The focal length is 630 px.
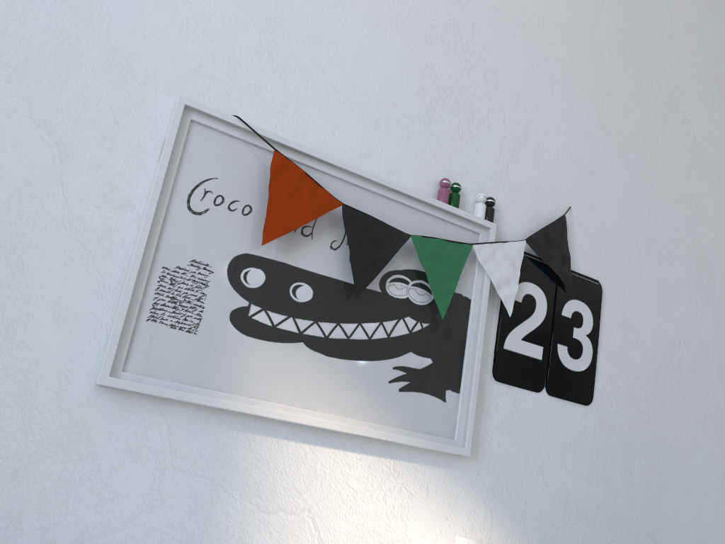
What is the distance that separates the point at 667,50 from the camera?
1855mm

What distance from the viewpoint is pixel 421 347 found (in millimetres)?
1221

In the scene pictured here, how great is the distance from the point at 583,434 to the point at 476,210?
22.4 inches

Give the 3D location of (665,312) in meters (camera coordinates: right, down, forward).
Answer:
(0.79, 0.09, 1.65)

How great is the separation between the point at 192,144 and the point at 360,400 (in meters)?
0.54

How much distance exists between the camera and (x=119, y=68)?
3.42 feet

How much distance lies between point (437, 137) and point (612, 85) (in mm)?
650

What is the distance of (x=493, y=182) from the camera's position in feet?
4.66

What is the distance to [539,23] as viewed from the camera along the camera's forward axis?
5.22 feet

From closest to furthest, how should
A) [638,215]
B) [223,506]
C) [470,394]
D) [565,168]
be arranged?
[223,506] < [470,394] < [565,168] < [638,215]

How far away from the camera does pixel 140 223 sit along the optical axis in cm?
101

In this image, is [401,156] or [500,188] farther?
[500,188]

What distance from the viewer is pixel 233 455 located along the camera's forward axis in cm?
103

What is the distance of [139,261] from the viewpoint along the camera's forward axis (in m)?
0.98

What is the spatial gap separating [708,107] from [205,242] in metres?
1.64

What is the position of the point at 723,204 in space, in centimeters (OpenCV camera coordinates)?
(108, -22, 187)

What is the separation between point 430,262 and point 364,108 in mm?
341

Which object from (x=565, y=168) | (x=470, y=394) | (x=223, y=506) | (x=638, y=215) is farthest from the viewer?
(x=638, y=215)

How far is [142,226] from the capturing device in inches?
39.1

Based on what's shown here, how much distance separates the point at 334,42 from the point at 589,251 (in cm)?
79

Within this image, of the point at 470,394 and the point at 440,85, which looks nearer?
the point at 470,394

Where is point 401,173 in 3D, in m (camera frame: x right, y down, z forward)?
(0.08, -0.21, 1.30)

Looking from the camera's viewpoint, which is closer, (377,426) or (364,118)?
(377,426)
